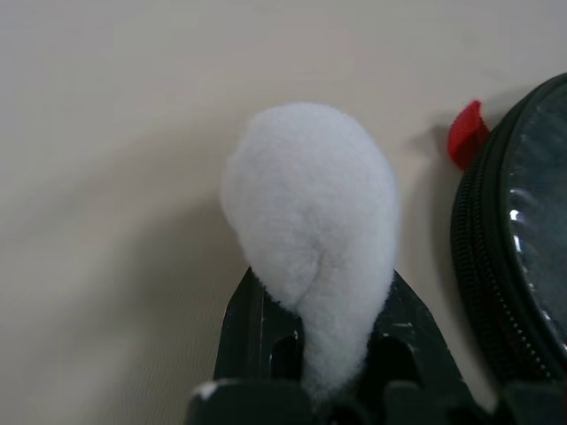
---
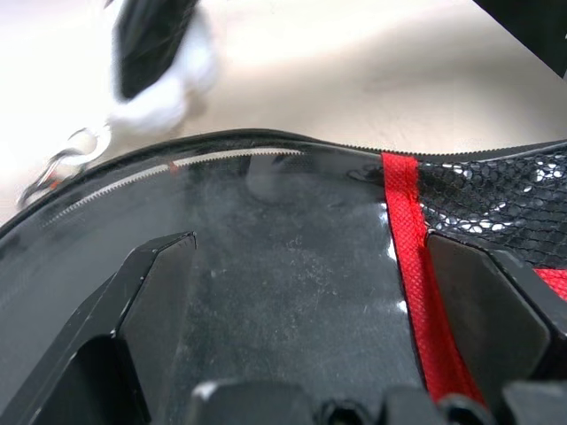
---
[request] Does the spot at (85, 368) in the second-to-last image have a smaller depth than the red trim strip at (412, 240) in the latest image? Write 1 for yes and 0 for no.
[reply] 1
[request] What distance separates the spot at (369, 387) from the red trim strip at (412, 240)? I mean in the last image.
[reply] ~4.6 cm
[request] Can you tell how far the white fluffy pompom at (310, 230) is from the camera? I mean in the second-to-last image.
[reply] ~6.1 cm
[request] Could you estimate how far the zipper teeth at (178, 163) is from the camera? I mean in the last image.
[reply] ~13.5 cm
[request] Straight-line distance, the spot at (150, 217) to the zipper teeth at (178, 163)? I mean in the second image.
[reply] ~2.3 cm
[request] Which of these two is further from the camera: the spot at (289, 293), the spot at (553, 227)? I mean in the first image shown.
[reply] the spot at (553, 227)
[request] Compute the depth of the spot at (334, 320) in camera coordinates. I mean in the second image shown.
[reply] ~10.0 cm
